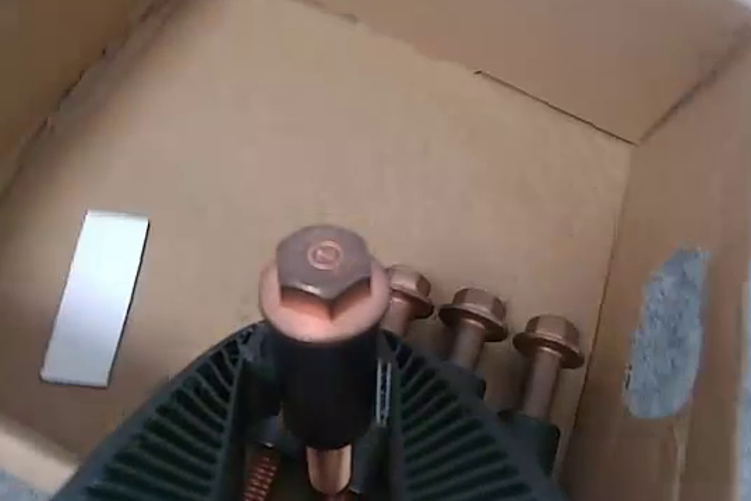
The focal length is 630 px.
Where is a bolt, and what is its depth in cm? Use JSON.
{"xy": [550, 338], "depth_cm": 18.6}
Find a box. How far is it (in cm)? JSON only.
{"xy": [482, 87], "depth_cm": 24.7}
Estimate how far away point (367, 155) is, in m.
0.224
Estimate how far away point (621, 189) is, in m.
0.237
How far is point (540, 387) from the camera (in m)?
0.186
